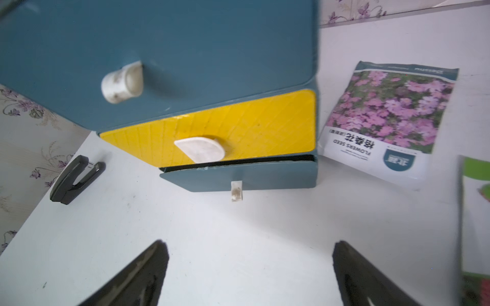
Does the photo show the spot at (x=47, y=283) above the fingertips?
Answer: No.
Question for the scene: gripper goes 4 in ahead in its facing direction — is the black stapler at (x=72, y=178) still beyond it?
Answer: yes
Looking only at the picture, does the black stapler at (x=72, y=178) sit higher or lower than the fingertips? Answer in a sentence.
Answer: The black stapler at (x=72, y=178) is higher in the picture.
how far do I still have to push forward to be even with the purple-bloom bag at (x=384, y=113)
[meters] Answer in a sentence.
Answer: Along the gripper's pointing direction, the purple-bloom bag at (x=384, y=113) lies ahead of the fingertips by 0.156 m.
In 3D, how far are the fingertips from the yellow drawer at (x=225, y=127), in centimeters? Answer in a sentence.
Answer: The straight-line distance between the gripper tips and the yellow drawer at (x=225, y=127) is 7.6 cm.
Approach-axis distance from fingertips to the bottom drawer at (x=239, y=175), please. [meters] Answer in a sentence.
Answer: Counting only the direction the gripper points, the bottom drawer at (x=239, y=175) is ahead of the jaw tips by 0.100 m.
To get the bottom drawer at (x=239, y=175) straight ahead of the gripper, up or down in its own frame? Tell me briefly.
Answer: It's down in the gripper's frame.
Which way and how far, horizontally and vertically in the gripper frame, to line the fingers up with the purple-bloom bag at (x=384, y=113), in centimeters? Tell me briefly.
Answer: It's 17.6 cm to the right and 3.1 cm up.
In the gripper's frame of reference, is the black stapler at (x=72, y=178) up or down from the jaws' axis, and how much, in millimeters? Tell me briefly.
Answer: The gripper should go 111 mm down.
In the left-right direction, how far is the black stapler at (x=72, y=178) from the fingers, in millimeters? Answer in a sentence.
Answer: The side offset from the fingertips to the black stapler at (x=72, y=178) works out to 353 mm to the left.
